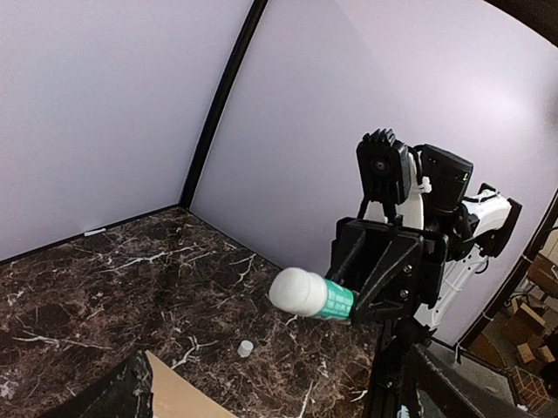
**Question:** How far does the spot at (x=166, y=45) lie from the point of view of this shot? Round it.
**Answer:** 59cm.

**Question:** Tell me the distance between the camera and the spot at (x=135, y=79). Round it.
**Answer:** 57cm.

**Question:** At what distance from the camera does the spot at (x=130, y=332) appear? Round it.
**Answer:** 45cm.

